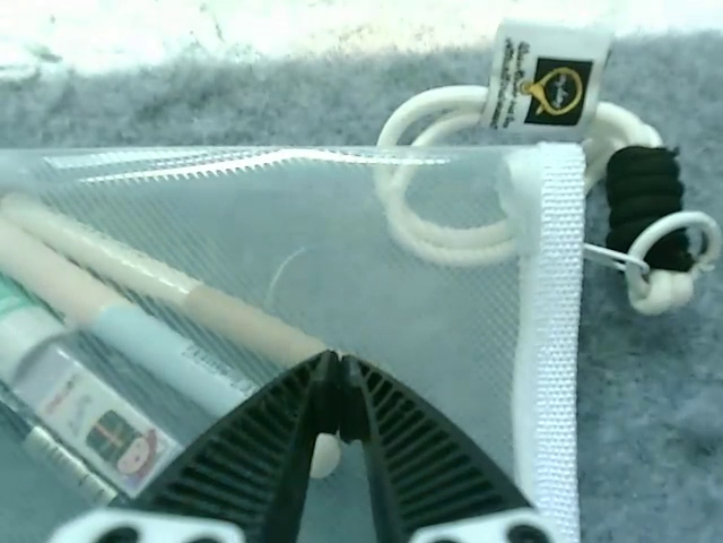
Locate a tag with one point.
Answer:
(548, 79)

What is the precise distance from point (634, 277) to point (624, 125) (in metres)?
0.045

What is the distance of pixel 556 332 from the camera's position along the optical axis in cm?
13.8

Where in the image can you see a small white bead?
(325,454)

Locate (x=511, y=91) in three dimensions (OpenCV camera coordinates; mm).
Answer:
(41, -54, 152)

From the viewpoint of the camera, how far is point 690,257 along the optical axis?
0.141m

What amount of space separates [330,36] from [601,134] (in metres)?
0.090

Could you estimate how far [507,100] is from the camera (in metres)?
0.152

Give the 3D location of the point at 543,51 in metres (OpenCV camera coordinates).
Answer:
(0.050, -0.065, 0.151)

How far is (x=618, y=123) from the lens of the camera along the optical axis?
150mm

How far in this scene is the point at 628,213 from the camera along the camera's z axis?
144 millimetres

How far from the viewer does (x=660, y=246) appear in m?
0.141

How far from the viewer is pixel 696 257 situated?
0.467 ft

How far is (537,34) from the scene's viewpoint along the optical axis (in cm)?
15.0

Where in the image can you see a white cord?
(404, 217)
